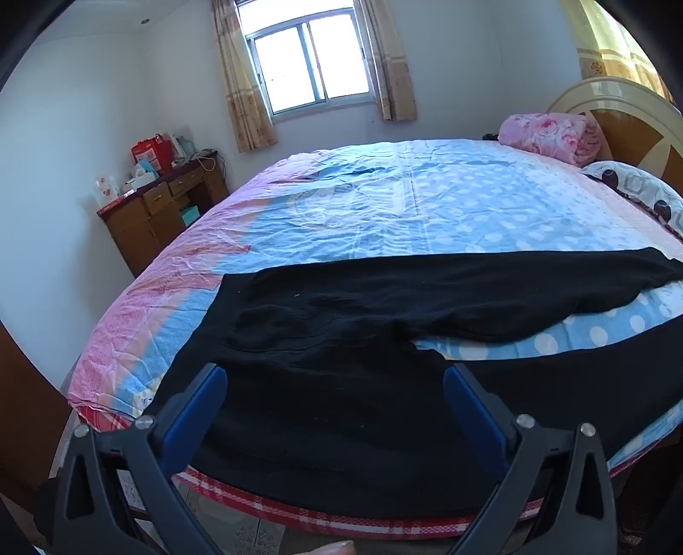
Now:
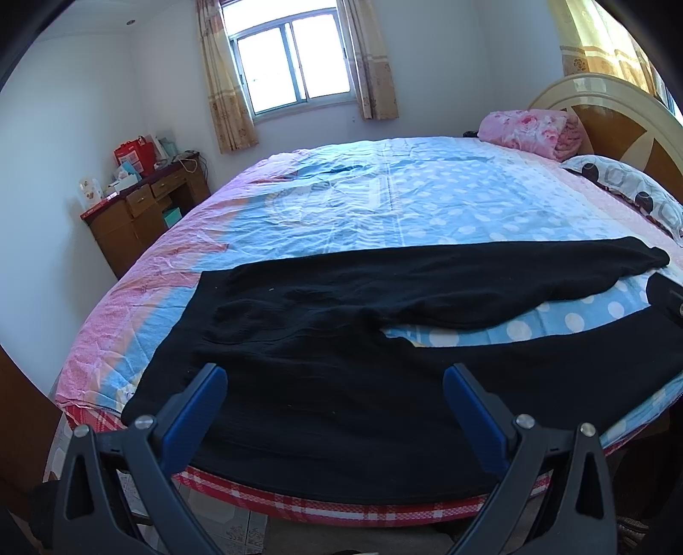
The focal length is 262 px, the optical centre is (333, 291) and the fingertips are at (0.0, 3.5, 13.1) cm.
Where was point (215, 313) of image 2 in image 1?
[237, 319]
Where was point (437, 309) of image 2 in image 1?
[467, 321]
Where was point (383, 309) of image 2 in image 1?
[413, 320]
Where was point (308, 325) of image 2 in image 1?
[336, 335]
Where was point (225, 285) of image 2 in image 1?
[248, 289]
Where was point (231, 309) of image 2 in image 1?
[254, 315]
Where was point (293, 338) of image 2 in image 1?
[320, 348]
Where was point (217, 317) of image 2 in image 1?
[239, 323]
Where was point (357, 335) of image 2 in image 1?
[384, 346]
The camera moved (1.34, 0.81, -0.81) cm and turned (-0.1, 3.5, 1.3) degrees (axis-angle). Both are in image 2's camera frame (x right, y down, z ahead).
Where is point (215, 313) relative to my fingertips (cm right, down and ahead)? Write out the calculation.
Match in image 1: (237, 319)
Lens distortion: small
Corrected for the turn = (237, 319) rotated by (0.1, -3.5, -1.3) degrees = (219, 322)
Shift in y = 322 − 313 = 9 px, too small to triangulate
Depth ≈ 29.6 cm
Right of the camera ≈ -14.4 cm
Down from the camera ≈ 2.7 cm
From the fingertips = (right, down, depth) − fingertips = (-14.4, 2.7, 29.6) − (0.0, 3.5, 13.1) = (-14.4, -0.8, 16.5) cm
Would closing now pinch that exact spot? no
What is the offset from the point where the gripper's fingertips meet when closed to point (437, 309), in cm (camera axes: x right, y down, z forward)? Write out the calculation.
Match in image 1: (467, 321)
Lens distortion: too large to triangulate
Depth ≈ 25.0 cm
Right of the camera ≈ 10.5 cm
Down from the camera ≈ 1.8 cm
From the fingertips = (right, down, depth) − fingertips = (10.5, 1.8, 25.0) − (0.0, 3.5, 13.1) = (10.5, -1.7, 11.9) cm
Would closing now pinch that exact spot? no
